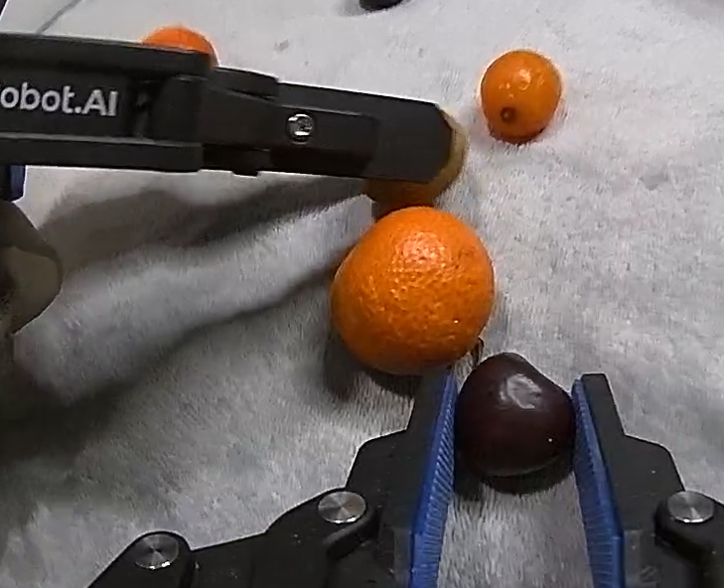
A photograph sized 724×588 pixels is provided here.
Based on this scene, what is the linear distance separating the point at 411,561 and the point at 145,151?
6.7 cm

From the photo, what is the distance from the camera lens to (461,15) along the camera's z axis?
8.36 inches

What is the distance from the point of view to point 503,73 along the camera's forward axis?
16.2 cm

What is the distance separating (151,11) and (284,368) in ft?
0.81

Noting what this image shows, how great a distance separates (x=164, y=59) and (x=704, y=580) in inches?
3.96

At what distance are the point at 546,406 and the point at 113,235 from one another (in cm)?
15.5

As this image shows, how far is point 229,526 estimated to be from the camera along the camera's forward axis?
0.431 feet

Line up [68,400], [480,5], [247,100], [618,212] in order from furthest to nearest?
[480,5] → [68,400] → [618,212] → [247,100]

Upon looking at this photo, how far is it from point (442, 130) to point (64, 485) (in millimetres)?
138

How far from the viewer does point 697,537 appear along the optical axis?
0.07 m

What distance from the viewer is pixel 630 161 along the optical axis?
0.15 metres

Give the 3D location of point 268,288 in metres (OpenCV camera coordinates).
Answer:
(-0.026, -0.001, 0.167)

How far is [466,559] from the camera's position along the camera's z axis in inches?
4.44

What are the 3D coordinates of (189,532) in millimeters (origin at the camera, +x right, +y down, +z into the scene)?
(-43, 56, 133)

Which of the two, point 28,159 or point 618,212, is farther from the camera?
point 618,212

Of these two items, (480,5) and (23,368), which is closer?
(23,368)

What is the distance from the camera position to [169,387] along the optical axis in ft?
0.52

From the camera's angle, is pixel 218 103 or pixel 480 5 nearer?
pixel 218 103

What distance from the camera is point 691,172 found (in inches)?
5.70

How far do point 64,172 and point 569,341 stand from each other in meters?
0.21

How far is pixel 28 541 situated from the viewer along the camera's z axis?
0.14 metres

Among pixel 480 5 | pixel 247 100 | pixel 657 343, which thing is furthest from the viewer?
pixel 480 5

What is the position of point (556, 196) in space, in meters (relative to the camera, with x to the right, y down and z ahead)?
(0.051, -0.026, 0.155)
